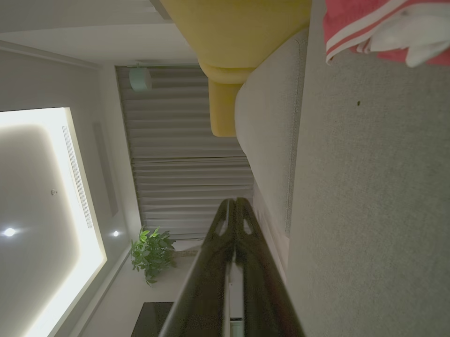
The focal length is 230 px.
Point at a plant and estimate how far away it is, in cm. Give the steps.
Location: (152, 251)
Edge pixels: (133, 267), (170, 238)
Size in pixels = sqrt((170 - 133)**2 + (267 - 238)**2) = 47 px
Physical size ~ 72.9 cm
Distance = focal length * physical size / size in pixels = 230 * 72.9 / 47 = 356.7 cm
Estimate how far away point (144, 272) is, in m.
3.525
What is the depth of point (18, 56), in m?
1.989
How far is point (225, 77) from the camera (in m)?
1.701
